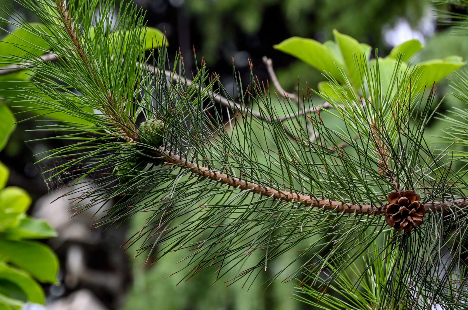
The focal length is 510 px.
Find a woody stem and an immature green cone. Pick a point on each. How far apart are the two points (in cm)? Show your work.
Woody stem: pixel (296, 195), depth ≈ 53.3 cm
Immature green cone: pixel (152, 131), depth ≈ 50.8 cm
Offset in the image plane ≈ 15.9 cm
Depth offset = 53.3 − 50.8 = 2.5 cm
Distance = √(offset in the image plane² + depth offset²) = √(15.9² + 2.5²) = 16.1 cm
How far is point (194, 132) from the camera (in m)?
0.544
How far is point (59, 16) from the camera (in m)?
0.512
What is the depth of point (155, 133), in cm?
50.5
